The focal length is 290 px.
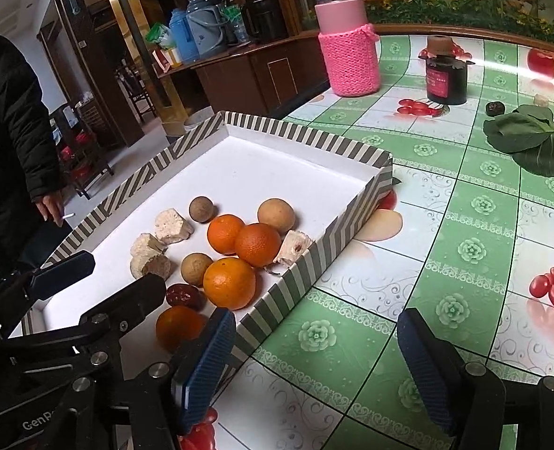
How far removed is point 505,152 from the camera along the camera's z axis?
210mm

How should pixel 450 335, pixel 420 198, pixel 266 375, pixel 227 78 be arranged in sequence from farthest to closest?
pixel 227 78 → pixel 420 198 → pixel 266 375 → pixel 450 335

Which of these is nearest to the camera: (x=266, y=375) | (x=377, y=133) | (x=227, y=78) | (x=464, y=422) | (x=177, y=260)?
(x=464, y=422)

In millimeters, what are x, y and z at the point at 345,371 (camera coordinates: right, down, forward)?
(35, 79, 139)

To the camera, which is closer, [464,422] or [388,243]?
[464,422]

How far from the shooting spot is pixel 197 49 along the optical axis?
4.440 ft

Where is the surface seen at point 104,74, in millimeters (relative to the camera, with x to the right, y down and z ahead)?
(-2188, -1838, 2750)

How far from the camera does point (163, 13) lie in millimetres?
1465

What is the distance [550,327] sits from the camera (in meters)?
0.104

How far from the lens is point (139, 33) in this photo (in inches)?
60.72

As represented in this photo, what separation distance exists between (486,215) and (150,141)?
11.340ft

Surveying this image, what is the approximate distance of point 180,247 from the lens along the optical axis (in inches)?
9.53

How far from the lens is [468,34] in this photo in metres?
0.735

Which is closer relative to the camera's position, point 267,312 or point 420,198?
point 267,312

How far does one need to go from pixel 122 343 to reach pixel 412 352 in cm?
20.2

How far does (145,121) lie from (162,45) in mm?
2695

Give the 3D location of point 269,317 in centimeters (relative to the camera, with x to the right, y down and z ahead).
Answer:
(-0.5, 5.3, 16.0)

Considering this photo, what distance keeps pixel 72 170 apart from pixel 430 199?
340.7cm

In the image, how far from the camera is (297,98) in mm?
405

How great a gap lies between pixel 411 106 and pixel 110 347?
15.04 inches

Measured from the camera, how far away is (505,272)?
0.462ft

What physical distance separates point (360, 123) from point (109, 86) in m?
3.741

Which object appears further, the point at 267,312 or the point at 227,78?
the point at 227,78
